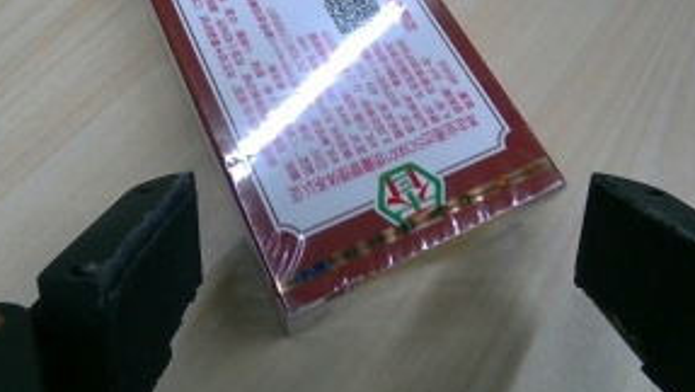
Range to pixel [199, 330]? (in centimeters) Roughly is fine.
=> 11
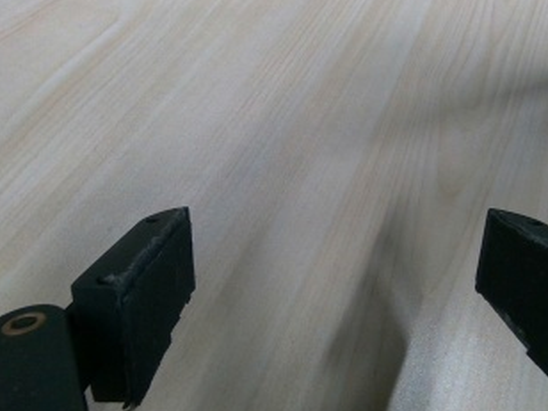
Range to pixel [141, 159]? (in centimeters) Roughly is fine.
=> 14
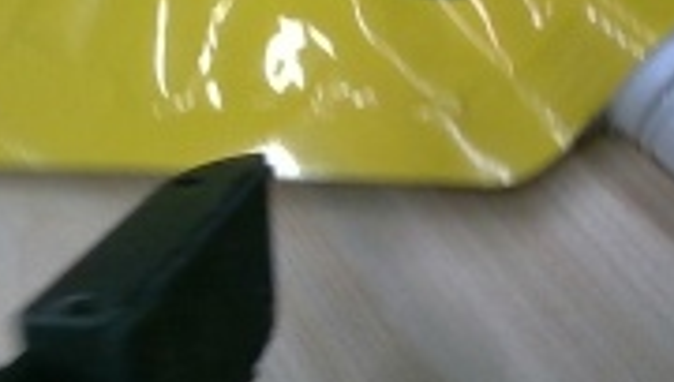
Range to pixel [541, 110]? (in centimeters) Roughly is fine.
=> 13
